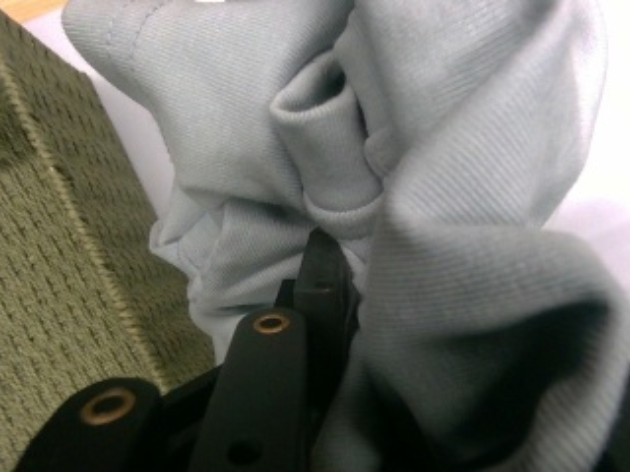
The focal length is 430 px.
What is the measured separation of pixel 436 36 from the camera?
0.075 metres

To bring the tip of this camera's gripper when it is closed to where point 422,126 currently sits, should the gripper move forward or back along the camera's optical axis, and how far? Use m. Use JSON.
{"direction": "back", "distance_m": 0.033}

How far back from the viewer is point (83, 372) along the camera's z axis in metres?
0.340

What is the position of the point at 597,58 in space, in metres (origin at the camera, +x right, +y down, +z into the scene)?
(0.053, -0.033, 0.075)

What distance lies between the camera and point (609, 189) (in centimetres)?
34.5

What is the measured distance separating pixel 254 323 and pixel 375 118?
48mm

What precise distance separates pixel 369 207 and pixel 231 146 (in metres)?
0.036

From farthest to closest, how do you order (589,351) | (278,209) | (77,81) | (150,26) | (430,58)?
(77,81)
(278,209)
(150,26)
(430,58)
(589,351)

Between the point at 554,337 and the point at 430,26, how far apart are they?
0.057 meters

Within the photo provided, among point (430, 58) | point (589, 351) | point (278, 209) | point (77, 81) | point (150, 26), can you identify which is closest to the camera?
point (589, 351)

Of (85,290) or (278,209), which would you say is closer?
(278,209)

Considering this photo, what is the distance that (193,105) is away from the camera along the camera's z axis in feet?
0.331

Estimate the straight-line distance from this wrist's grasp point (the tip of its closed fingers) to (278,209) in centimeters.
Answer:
3.7

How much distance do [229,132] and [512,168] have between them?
64 millimetres

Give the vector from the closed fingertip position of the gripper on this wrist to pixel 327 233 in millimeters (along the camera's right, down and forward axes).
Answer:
(-16, -8, 6)

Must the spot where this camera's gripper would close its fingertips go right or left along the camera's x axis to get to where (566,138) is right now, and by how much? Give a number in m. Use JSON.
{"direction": "right", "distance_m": 0.026}

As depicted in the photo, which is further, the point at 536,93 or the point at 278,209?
the point at 278,209

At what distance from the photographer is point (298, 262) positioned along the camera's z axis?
0.133 m

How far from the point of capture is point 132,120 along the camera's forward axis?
13.55 inches

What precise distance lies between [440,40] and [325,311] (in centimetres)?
5.6

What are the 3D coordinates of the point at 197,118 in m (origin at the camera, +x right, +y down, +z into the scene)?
(-0.027, -0.027, 0.102)

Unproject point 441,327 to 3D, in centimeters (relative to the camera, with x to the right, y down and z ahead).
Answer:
(2.0, 1.4, 6.6)

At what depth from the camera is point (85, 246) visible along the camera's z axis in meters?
0.227

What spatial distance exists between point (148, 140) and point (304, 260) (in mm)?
287

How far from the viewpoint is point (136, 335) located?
230 mm

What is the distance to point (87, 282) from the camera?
341 millimetres
